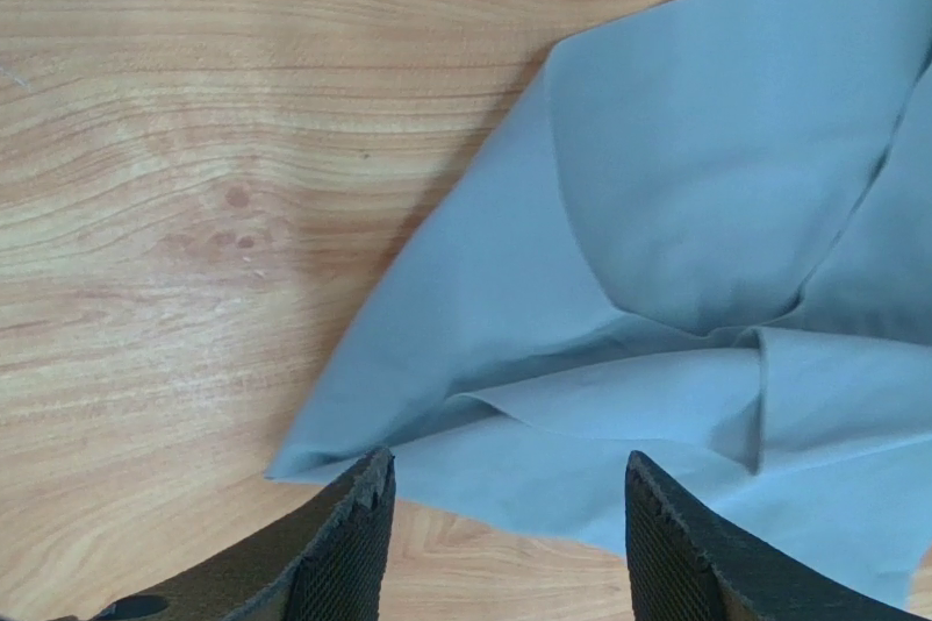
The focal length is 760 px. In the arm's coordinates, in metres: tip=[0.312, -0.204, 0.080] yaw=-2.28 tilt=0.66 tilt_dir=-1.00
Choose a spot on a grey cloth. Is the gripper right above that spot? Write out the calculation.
Grey cloth: pixel (766, 265)
Spot straight below the gripper: (458, 384)
Gap right in the picture ≈ 0.097 m
Gap up in the picture ≈ 0.032 m
Picture right, in the arm's axes = (cos(yaw), sin(yaw)) = (cos(-2.28), sin(-2.28)) = (-0.651, -0.759)
Picture up, in the arm's axes = (-sin(yaw), cos(yaw)) = (0.759, -0.651)
Move = gap right × picture right + gap up × picture up = 0.097 × (-0.651, -0.759) + 0.032 × (0.759, -0.651) = (-0.039, -0.094) m
New position = tip + move = (0.312, -0.204) + (-0.039, -0.094) = (0.273, -0.298) m
Length of the move = √((-0.039)² + (-0.094)²) = 0.102 m
Lined up (within 0.02 m)? 0.102 ≥ 0.02, so no
